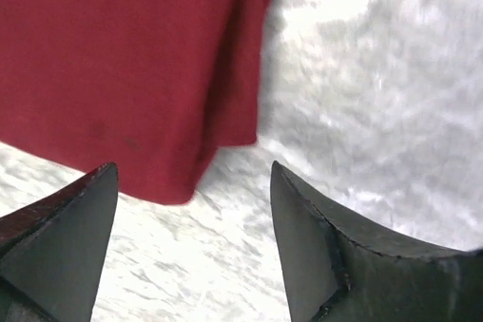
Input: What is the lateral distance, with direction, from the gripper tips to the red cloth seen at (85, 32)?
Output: left 2.3 in
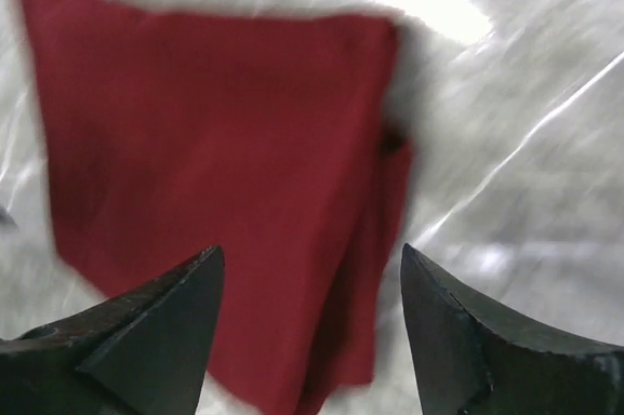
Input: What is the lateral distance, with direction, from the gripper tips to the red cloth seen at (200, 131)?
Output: left 2.6 in
